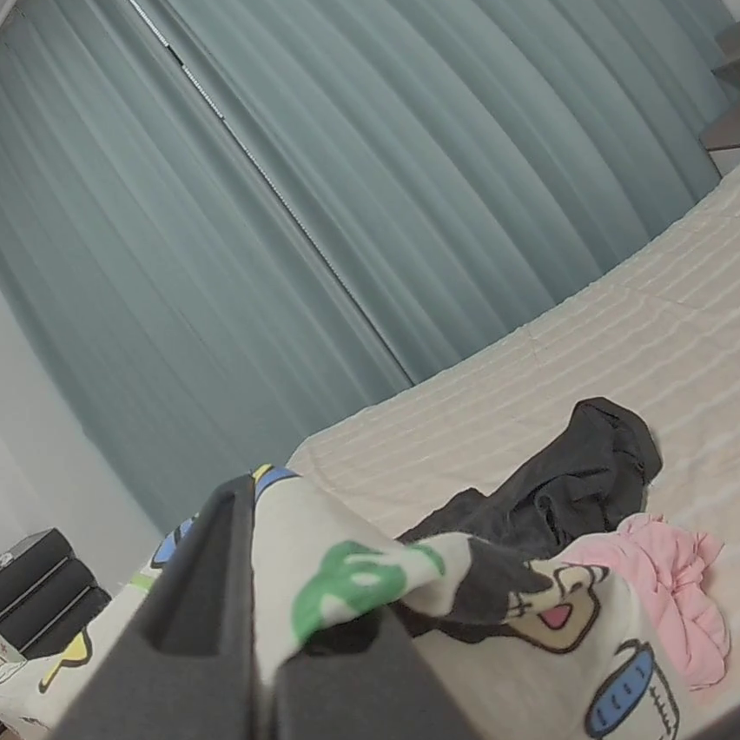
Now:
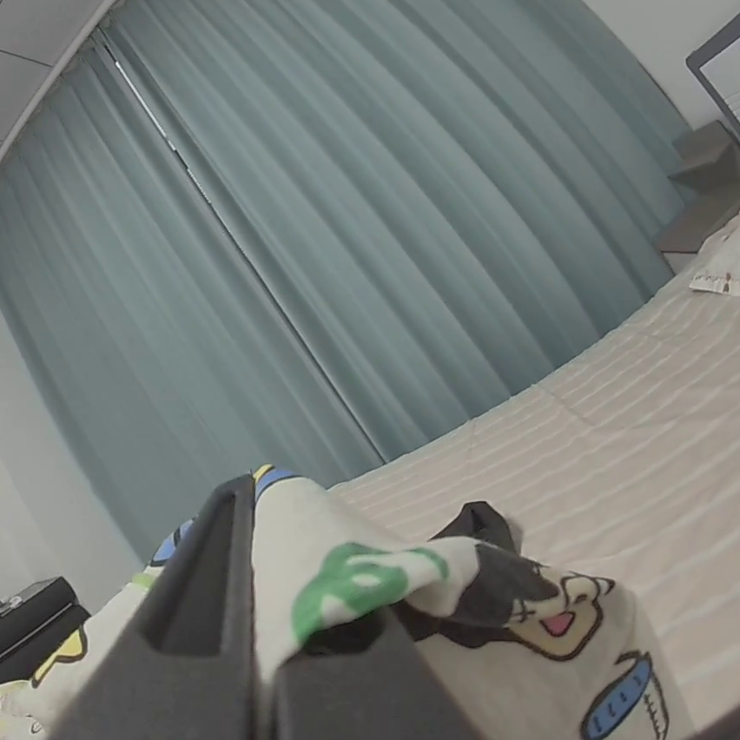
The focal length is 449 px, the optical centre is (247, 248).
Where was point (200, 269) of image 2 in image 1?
[198, 176]
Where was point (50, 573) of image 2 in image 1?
[43, 526]
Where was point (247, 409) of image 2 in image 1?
[255, 333]
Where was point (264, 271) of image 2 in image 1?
[273, 173]
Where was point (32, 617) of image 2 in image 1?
[24, 576]
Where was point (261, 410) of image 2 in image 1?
[271, 333]
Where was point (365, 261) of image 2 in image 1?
[389, 157]
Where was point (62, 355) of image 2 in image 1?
[44, 287]
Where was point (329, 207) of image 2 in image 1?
[347, 97]
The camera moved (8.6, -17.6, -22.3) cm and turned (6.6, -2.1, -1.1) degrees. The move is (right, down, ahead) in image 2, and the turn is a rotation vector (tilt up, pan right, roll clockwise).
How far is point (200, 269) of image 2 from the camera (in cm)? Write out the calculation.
Match in image 1: (198, 176)
Lens distortion: small
Corrected for the turn = (198, 176) rotated by (-6.6, 2.1, 1.1) degrees = (216, 228)
Parallax in y = 228 − 269 = -41 px
Pixels from centre = 228 − 248 = -20 px
Depth = (focal length × move down − pixels from centre × move ahead) ÷ parallax = (449 × (-17.6) − (-20) × (-22.3)) ÷ (-41) = (-7902.4 − 446) ÷ (-41) = -8348.4 ÷ (-41) = 203.6 cm
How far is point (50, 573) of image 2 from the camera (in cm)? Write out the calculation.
Match in image 1: (43, 526)
Lens distortion: too large to triangulate
Depth by eye ≈ 201.7 cm
